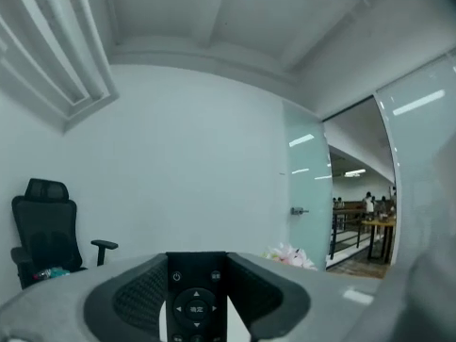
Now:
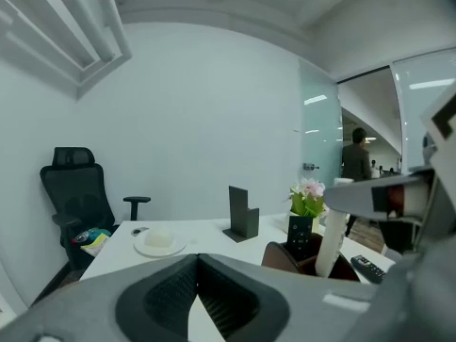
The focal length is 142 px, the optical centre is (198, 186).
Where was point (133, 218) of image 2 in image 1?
[100, 262]
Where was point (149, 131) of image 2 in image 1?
[126, 173]
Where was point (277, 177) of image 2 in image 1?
[263, 224]
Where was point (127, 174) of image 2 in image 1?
[100, 215]
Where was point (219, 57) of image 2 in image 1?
[202, 101]
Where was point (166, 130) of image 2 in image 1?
[143, 173]
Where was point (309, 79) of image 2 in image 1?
[294, 120]
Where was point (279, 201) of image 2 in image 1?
[266, 249]
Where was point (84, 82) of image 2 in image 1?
[72, 117]
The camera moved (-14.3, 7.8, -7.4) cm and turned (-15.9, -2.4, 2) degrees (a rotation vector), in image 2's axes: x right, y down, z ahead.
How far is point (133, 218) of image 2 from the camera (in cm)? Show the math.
Same point in image 1: (100, 262)
Lens distortion: too large to triangulate
Depth by eye ≈ 108.9 cm
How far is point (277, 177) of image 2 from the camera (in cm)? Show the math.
Same point in image 1: (263, 224)
Lens distortion: too large to triangulate
Depth by eye ≈ 139.9 cm
